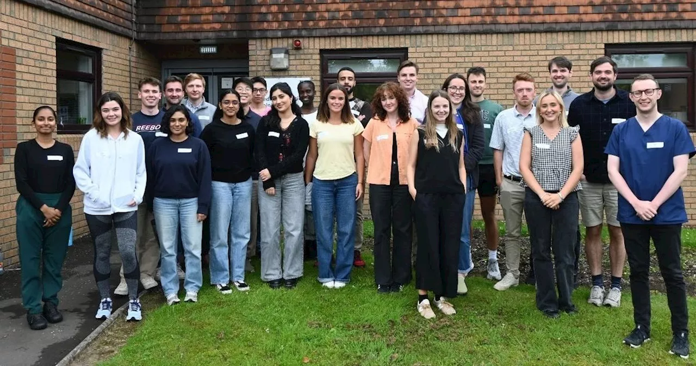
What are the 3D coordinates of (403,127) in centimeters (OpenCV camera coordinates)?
(51, -51, 511)

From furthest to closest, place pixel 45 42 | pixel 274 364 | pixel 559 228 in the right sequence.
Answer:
1. pixel 45 42
2. pixel 559 228
3. pixel 274 364

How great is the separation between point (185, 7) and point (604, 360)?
8024 mm

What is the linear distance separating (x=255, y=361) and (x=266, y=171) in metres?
1.92

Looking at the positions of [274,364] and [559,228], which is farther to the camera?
[559,228]

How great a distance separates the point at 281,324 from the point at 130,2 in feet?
22.3

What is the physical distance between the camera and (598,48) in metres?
8.51

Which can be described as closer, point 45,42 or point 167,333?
point 167,333

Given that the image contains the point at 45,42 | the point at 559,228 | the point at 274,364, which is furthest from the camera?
the point at 45,42

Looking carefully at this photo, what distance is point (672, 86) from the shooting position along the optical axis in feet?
28.0

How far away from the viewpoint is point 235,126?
5.38m

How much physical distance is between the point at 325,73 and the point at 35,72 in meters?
4.13

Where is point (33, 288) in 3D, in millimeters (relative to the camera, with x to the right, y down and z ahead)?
(-2673, 896, 4746)

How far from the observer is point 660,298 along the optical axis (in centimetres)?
523

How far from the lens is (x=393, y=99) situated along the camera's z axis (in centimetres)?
504

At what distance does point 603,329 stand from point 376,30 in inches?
229

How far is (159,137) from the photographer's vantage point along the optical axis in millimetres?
5098

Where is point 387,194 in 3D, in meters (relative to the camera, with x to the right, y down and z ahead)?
(0.37, 0.10, 5.15)

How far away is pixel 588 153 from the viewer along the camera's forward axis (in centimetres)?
496

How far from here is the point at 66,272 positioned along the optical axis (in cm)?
647

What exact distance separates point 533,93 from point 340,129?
6.07ft

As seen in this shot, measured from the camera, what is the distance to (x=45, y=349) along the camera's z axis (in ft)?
14.1
